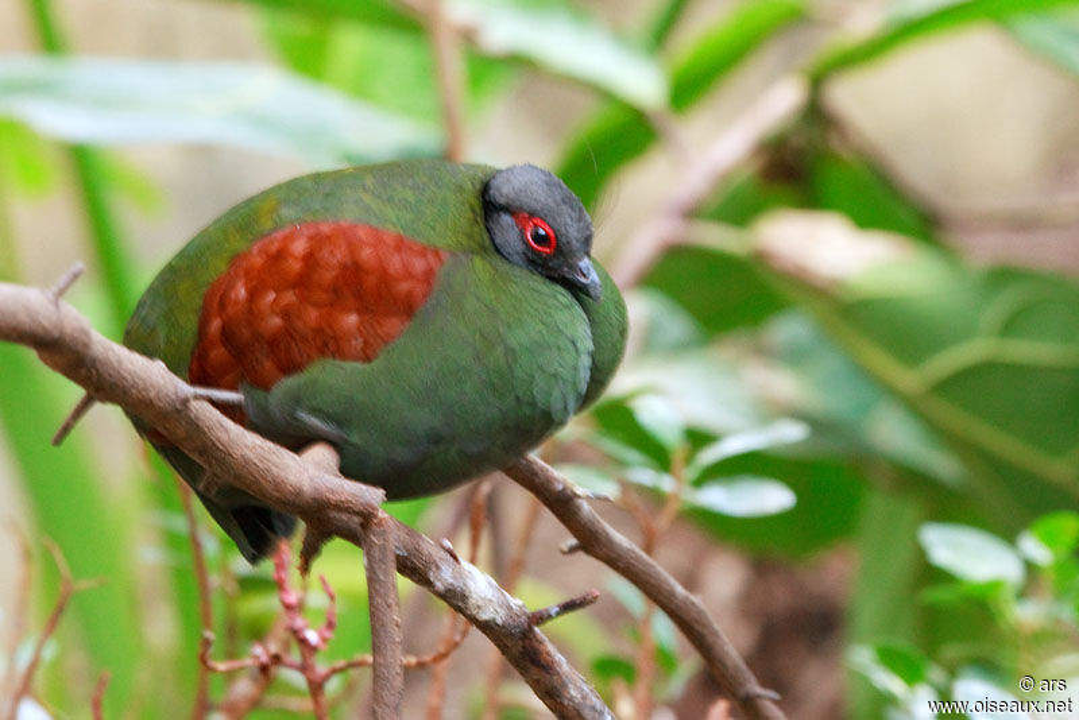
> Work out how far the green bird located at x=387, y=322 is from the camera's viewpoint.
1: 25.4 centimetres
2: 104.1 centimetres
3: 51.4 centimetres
3: 51.4 centimetres
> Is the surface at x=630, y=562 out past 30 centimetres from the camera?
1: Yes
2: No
1: Yes
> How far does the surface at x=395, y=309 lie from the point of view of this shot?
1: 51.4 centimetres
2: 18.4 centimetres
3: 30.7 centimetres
1: 51.4 centimetres
